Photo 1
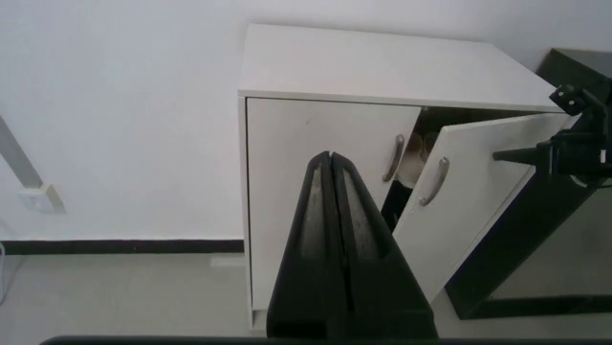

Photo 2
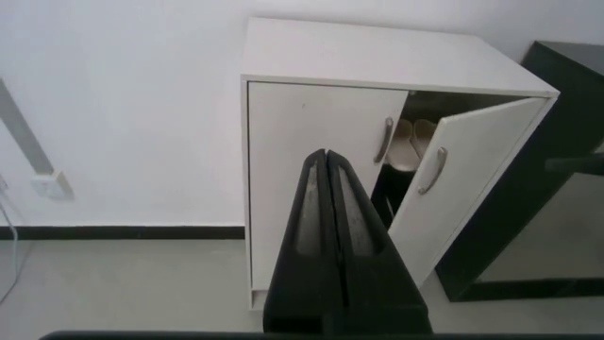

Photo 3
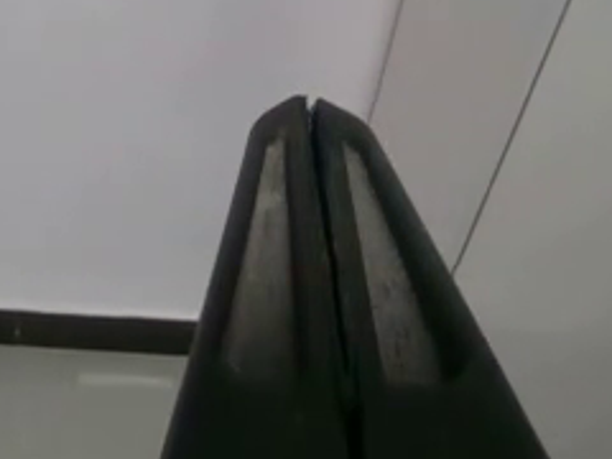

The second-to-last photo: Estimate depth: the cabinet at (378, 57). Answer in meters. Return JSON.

{"estimate_m": 0.447}

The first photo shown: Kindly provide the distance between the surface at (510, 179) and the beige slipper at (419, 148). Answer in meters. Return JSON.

{"estimate_m": 0.154}

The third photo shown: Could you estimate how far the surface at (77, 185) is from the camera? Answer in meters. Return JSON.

{"estimate_m": 0.774}

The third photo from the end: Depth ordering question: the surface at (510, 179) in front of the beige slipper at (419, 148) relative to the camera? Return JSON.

{"estimate": true}

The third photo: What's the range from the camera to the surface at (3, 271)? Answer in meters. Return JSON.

{"estimate_m": 0.852}

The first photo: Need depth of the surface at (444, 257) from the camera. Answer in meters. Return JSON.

{"estimate_m": 0.609}

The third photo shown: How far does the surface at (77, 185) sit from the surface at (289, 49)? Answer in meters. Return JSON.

{"estimate_m": 0.244}

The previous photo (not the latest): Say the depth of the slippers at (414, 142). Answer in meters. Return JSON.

{"estimate_m": 0.599}

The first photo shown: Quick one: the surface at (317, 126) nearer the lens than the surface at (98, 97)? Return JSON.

{"estimate": true}

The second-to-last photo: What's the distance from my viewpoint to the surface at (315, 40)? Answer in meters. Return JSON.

{"estimate_m": 0.476}

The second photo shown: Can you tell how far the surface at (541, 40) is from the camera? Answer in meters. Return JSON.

{"estimate_m": 0.635}

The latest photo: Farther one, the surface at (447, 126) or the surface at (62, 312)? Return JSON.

{"estimate": "surface at (62, 312)"}

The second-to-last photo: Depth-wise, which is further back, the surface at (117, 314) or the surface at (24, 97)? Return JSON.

{"estimate": "surface at (117, 314)"}

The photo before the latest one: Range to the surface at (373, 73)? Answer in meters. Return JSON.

{"estimate_m": 0.401}

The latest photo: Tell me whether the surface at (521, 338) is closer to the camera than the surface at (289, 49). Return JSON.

{"estimate": true}

